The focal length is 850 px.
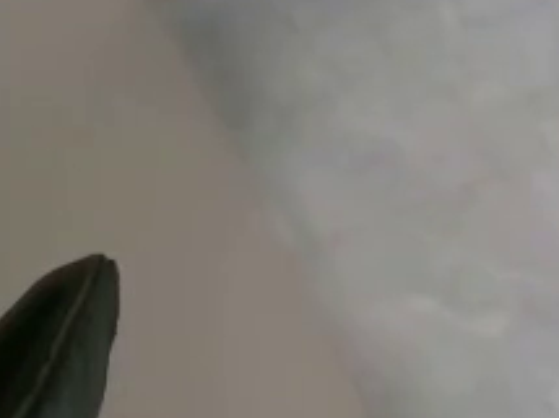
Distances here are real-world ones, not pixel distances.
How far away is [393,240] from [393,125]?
10.4cm

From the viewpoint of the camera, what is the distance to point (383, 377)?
2.415ft

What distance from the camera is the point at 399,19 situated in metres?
0.790

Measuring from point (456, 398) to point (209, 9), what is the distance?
42.7 centimetres

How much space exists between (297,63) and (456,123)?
0.156 metres

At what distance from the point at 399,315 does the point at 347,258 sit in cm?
6.9

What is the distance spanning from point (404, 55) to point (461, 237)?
0.174 meters

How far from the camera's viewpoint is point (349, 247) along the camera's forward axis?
0.764 m

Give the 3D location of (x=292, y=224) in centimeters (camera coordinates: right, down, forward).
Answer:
(1.5, 1.5, 77.7)

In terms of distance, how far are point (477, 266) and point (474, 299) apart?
3.0cm

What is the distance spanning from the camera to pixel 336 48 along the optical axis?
79.9cm

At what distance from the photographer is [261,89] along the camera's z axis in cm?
80.8

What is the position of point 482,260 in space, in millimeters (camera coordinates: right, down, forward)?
(181, 46, 741)

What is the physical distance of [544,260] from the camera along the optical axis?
731mm

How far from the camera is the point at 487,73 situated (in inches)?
30.16

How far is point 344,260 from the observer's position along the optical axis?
2.498ft

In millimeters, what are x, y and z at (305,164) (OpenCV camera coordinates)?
(27, -39, 790)

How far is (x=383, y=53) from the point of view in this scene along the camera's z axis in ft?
2.588
